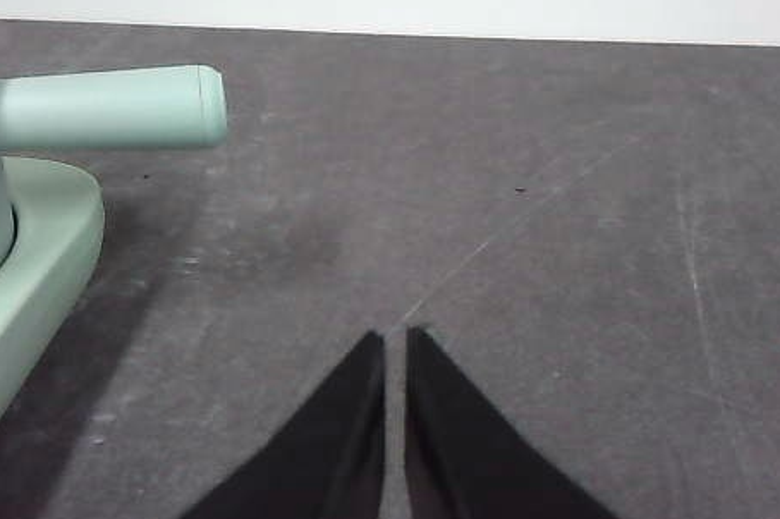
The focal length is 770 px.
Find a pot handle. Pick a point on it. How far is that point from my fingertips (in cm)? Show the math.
Where the fingertips would meet: at (397, 357), depth: about 12.3 cm
Pot handle: at (146, 105), depth: about 27.8 cm
Forward = object depth - fingertip depth = 27.8 - 12.3 = 15.5 cm
Right of the fingertips: about -8.9 cm
Down from the fingertips: about -5.3 cm
Total distance = sqrt(forward^2 + right^2 + down^2) = sqrt(15.5^2 + (-8.9)^2 + (-5.3)^2) = 18.6 cm
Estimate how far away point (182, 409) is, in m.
0.30
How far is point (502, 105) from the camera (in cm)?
58.4
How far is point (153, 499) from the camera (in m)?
0.27
